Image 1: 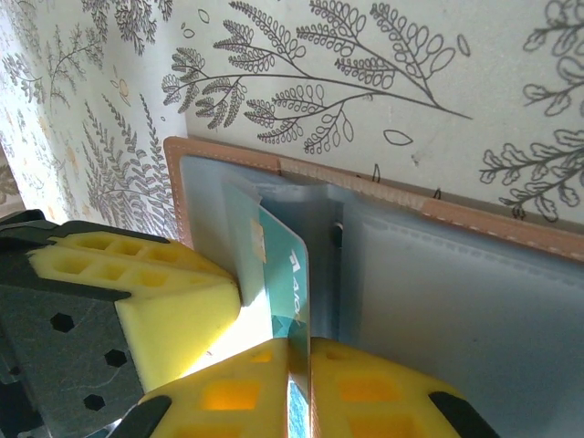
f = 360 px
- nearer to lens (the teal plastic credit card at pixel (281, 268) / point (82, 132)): teal plastic credit card at pixel (281, 268)
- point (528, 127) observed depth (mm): 57
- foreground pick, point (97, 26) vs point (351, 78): point (351, 78)
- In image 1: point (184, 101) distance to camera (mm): 125
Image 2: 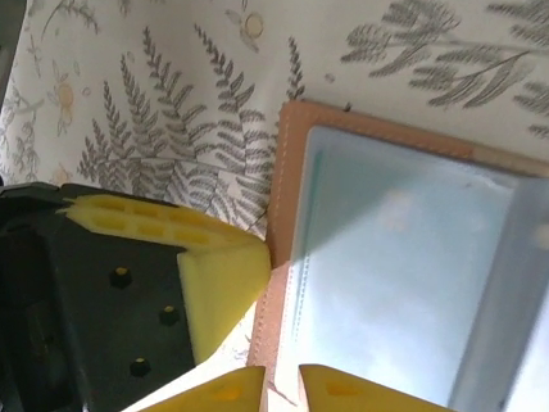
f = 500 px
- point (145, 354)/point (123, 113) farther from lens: point (123, 113)
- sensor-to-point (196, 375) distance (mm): 223
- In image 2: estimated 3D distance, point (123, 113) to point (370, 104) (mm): 119
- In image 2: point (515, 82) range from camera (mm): 116
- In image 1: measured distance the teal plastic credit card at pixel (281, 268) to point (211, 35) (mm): 71
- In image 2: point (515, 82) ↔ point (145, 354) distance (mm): 118
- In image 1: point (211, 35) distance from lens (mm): 104
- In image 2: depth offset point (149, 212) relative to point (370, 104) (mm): 25
